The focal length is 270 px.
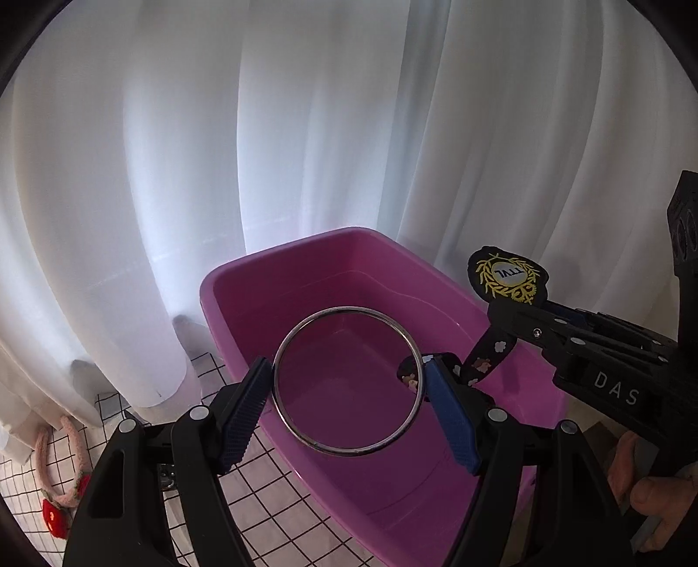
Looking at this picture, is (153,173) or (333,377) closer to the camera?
(153,173)

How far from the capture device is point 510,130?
0.311 meters

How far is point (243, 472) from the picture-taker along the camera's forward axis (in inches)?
10.60

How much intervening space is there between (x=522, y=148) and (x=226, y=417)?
1.534 ft

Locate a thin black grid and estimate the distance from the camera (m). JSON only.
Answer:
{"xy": [279, 493], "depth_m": 0.258}

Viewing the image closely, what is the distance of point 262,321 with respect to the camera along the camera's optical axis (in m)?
0.341

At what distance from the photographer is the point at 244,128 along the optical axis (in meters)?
0.226

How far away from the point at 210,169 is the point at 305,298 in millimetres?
220

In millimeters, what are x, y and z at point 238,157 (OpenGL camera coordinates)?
(-118, 144, -243)

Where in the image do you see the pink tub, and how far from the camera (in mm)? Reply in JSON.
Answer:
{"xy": [244, 279], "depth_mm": 292}

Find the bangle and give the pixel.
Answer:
(279, 380)

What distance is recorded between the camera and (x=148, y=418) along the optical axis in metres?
0.261

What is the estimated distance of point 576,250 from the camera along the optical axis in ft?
0.837

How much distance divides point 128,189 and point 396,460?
435 millimetres

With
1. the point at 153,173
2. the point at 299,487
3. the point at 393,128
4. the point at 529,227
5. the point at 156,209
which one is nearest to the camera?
the point at 153,173

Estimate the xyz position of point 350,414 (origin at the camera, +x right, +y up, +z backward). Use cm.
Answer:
(0.2, -17.5, -35.8)

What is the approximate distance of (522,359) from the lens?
25.1 centimetres

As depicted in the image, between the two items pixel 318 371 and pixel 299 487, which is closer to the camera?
pixel 299 487

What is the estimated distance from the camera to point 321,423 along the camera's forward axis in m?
0.339

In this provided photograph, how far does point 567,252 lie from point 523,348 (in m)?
0.152
